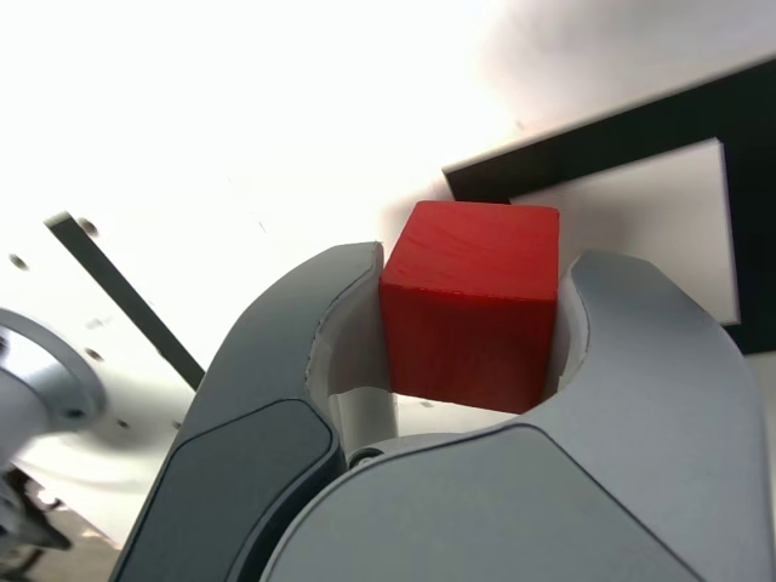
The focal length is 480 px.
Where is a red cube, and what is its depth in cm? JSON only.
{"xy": [469, 275], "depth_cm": 10.5}
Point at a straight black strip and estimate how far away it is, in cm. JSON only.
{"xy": [63, 227], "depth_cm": 22.5}
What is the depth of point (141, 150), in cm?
18.8
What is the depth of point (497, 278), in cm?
10.3
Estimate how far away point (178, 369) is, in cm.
27.2
